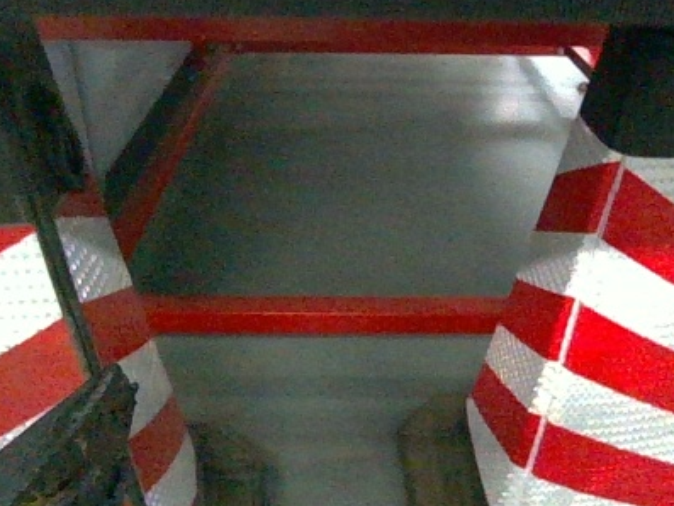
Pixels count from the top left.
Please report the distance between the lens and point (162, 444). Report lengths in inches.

Around 25.2 in.

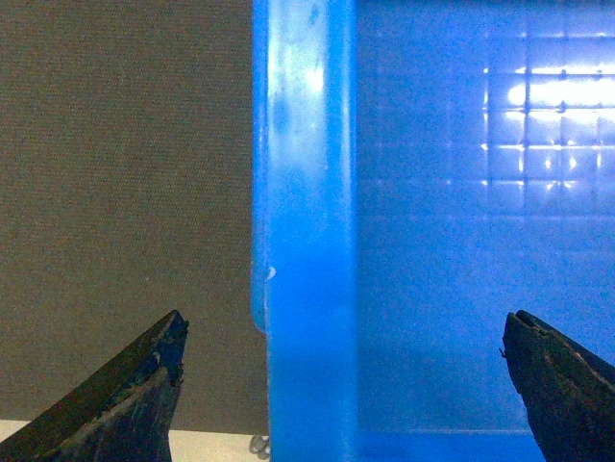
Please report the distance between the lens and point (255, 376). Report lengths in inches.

Around 9.6 in.

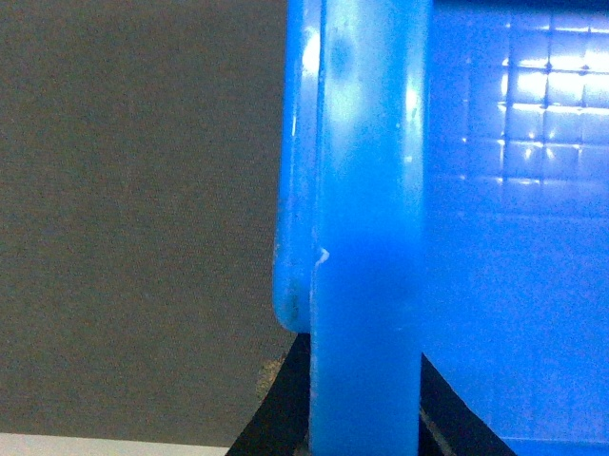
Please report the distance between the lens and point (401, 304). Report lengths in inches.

Around 2.4 in.

